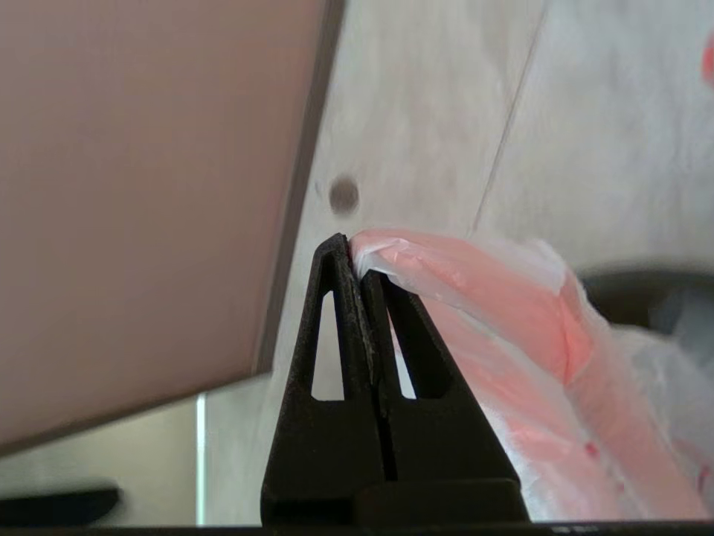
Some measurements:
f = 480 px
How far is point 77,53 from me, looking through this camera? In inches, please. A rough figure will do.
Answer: Roughly 19 inches.
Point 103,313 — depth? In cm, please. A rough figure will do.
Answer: Roughly 60 centimetres.
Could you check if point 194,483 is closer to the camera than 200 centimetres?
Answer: Yes.
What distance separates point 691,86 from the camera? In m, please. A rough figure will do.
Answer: Roughly 0.47 metres.
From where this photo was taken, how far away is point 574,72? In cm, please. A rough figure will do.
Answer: Roughly 53 centimetres.
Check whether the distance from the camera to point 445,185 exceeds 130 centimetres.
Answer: No.
